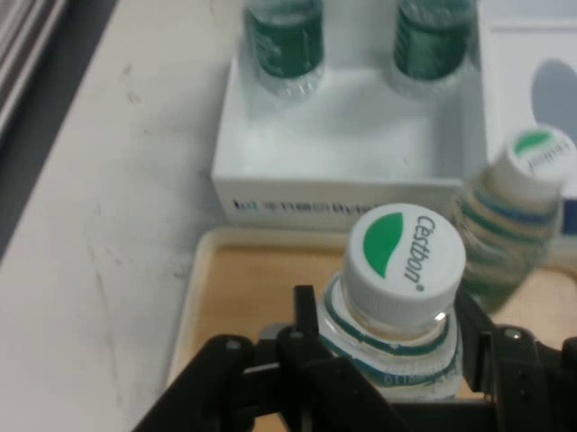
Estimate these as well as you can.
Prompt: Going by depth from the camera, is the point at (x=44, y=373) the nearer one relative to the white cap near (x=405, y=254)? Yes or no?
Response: No.

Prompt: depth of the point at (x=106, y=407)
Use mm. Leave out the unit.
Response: 402

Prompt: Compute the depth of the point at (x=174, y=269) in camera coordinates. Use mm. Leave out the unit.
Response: 447

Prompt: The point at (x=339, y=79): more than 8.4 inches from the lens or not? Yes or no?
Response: Yes.

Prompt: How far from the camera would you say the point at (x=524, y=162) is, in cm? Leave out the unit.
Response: 24.5

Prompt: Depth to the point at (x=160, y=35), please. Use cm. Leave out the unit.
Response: 57.3

